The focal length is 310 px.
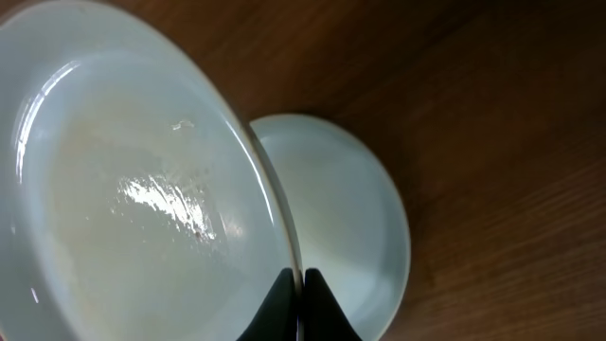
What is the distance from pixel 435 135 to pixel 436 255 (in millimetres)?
76

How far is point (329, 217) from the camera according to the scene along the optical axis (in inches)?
8.86

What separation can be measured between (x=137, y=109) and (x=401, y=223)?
0.525 feet

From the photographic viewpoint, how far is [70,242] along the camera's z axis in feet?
0.453

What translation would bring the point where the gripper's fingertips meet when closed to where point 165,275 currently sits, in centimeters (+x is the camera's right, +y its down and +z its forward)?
(-5.1, 0.5, 2.1)

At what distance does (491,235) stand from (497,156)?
4.7 cm

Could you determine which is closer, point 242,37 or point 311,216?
point 311,216

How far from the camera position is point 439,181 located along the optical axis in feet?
0.635

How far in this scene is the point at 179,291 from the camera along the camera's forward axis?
4.51 inches

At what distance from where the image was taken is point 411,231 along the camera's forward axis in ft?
0.659

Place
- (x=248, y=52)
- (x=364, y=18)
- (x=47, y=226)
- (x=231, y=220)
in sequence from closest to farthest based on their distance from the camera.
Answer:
(x=231, y=220), (x=47, y=226), (x=364, y=18), (x=248, y=52)

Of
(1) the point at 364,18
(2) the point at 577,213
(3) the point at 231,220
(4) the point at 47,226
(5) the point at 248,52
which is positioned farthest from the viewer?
(5) the point at 248,52

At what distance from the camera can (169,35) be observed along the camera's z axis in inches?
12.03

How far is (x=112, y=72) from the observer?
0.106 metres

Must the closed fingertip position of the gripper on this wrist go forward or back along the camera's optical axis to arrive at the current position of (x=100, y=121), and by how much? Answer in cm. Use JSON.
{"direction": "forward", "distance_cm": 1.9}

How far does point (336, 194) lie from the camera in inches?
8.72

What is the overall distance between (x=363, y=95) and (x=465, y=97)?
2.53 inches

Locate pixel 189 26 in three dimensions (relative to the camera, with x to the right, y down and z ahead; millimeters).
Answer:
(-106, -136, 293)

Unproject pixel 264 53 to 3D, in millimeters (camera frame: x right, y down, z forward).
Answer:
(-30, -96, 254)

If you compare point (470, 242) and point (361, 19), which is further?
point (361, 19)

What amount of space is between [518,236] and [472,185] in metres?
0.037

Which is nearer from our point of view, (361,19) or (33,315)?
(33,315)

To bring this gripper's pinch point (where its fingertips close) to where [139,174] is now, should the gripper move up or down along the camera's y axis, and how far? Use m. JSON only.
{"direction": "up", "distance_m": 0.033}

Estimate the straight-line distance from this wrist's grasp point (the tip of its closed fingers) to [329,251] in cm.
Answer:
13.5

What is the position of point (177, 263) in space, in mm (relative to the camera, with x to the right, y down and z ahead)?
(-45, 35, 112)

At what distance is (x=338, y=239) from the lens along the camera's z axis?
8.75 inches

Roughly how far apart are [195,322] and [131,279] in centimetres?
3.4
